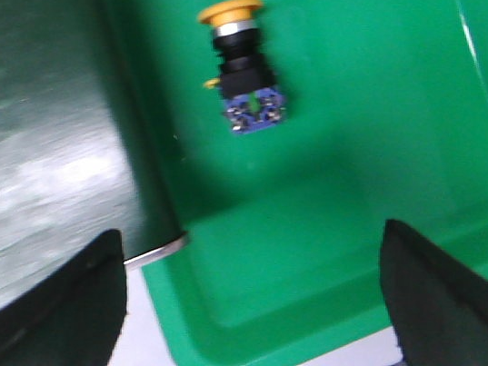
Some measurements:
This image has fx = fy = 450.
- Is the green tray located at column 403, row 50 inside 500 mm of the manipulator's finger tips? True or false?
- true
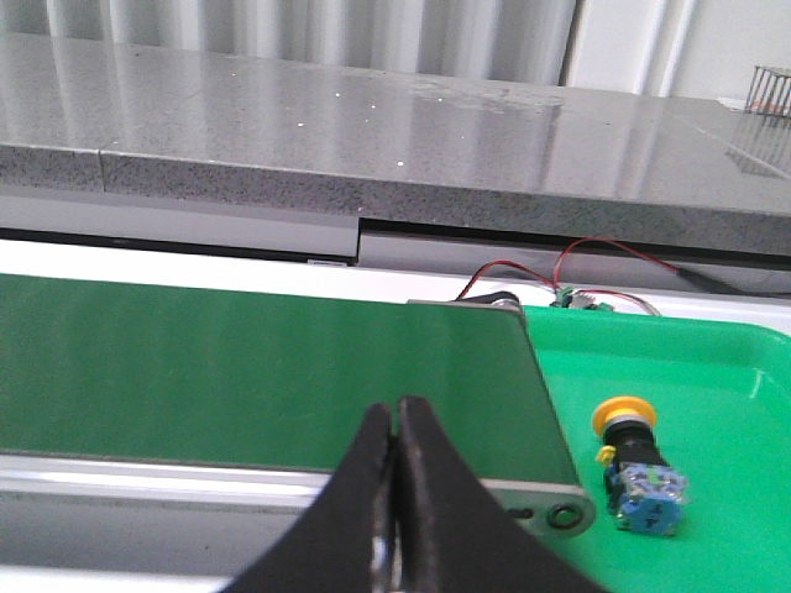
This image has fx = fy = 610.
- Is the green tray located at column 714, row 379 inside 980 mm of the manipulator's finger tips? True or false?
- true
